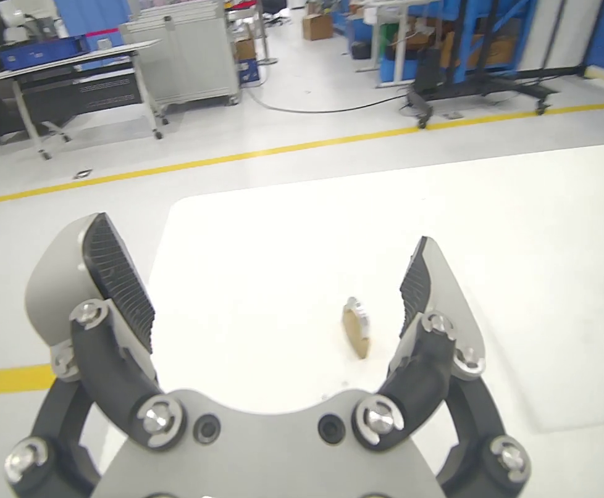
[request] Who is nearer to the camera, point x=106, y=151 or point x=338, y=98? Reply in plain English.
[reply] Point x=106, y=151 is closest.
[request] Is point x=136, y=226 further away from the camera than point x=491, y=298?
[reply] Yes
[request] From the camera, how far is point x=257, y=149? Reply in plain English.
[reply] 2.06 metres.
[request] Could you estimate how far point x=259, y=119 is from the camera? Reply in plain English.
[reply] The depth is 2.42 metres.
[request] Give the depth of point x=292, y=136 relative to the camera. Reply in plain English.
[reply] Close to 2.16 metres.
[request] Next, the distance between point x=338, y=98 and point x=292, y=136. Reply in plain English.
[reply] It comes to 0.80 metres.
